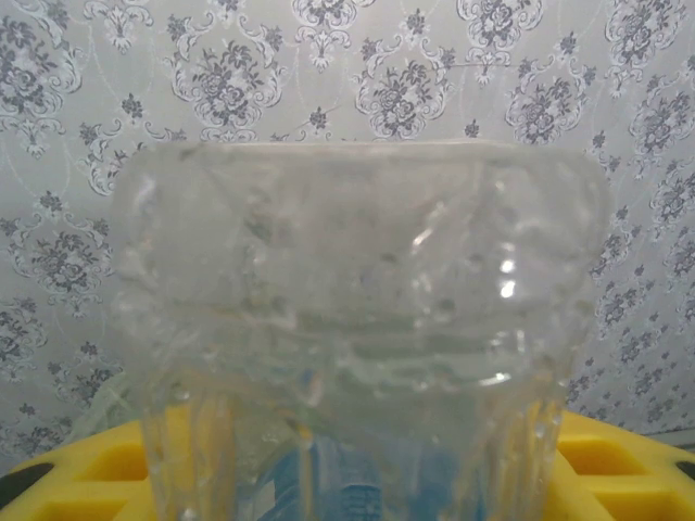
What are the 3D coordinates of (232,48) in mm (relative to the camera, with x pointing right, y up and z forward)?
(-72, 129, 256)

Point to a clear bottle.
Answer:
[359,315]

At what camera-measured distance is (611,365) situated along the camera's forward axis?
51.8 cm

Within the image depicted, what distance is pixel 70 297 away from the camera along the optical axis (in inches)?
12.51

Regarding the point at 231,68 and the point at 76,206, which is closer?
the point at 231,68

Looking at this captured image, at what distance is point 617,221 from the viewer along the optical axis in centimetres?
39.7

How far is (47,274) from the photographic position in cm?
30.4

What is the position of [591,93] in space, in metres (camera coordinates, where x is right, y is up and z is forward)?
(0.183, 0.128, 0.323)

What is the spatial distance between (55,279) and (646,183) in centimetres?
49.5

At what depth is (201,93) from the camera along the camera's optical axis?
0.265 meters

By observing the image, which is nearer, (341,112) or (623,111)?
(341,112)

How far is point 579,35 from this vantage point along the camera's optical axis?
297 millimetres

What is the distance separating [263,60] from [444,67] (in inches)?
4.78

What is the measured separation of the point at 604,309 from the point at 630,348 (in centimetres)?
9.4

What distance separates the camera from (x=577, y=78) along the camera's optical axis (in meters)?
0.314

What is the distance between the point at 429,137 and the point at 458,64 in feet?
0.170

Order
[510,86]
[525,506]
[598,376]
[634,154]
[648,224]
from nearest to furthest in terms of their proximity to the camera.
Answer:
1. [525,506]
2. [510,86]
3. [634,154]
4. [648,224]
5. [598,376]

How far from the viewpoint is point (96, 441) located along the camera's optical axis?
0.070m
